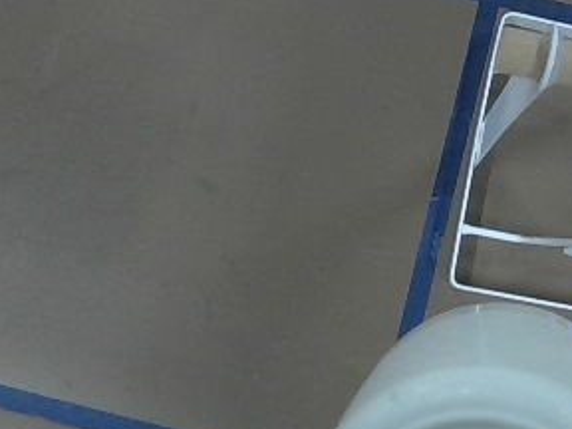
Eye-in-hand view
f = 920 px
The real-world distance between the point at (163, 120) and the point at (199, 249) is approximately 6.3 centimeters.
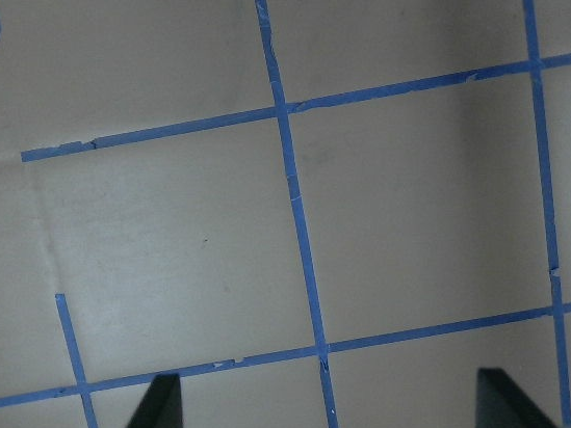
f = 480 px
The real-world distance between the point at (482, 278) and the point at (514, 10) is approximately 25.3 centimeters.
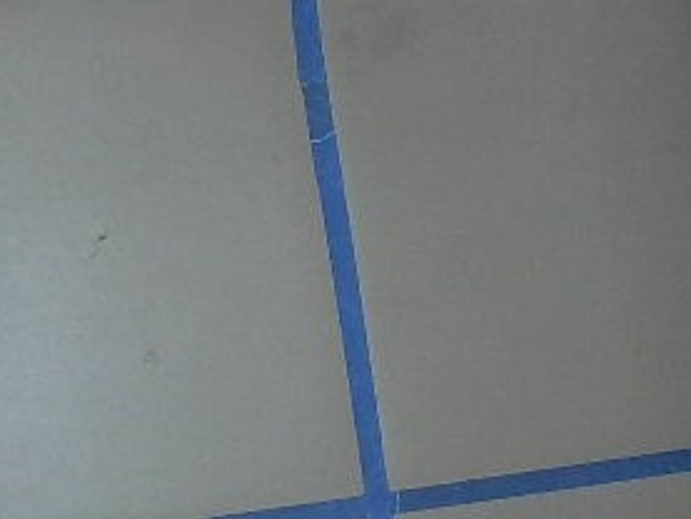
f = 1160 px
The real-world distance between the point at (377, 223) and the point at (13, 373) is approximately 16.1 centimeters.
